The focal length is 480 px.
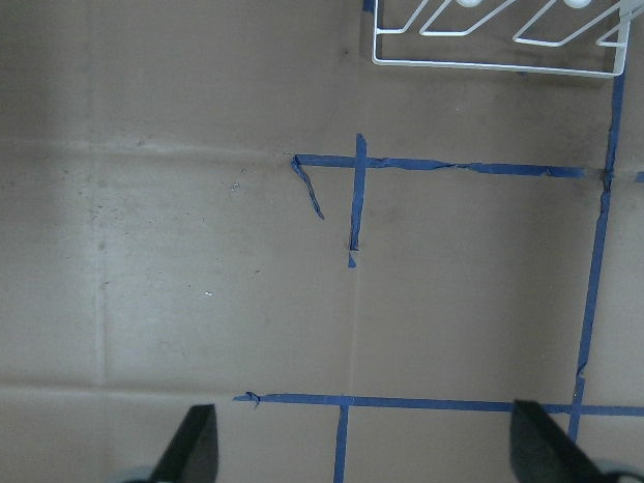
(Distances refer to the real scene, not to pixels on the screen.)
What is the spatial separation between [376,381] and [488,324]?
0.413 feet

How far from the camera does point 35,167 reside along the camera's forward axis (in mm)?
455

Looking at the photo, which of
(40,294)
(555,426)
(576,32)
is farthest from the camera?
(40,294)

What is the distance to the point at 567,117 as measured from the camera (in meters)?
0.450

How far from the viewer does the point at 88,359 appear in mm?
484

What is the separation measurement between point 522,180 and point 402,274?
0.145m

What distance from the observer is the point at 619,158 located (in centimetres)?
45.6

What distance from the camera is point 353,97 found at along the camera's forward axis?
44.6cm

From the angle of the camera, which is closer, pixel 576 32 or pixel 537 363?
pixel 576 32

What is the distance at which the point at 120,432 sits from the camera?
496mm

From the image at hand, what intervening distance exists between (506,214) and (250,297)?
26.2 centimetres

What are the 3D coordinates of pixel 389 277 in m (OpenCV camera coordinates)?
(0.066, 0.035, 0.472)

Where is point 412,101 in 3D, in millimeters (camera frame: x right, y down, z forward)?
(84, -130, 447)

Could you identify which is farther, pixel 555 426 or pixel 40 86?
pixel 40 86

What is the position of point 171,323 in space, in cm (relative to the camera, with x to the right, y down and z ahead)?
(-14.9, 8.2, 47.8)

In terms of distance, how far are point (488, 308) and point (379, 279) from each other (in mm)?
113

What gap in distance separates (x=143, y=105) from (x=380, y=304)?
11.55 inches

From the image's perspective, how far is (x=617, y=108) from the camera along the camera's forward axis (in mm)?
448

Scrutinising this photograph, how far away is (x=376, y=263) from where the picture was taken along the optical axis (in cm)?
47.0

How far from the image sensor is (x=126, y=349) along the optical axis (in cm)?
48.2

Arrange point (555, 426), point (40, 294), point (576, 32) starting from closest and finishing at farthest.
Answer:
1. point (555, 426)
2. point (576, 32)
3. point (40, 294)

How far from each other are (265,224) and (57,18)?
0.264 meters

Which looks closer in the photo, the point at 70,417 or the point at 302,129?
the point at 302,129
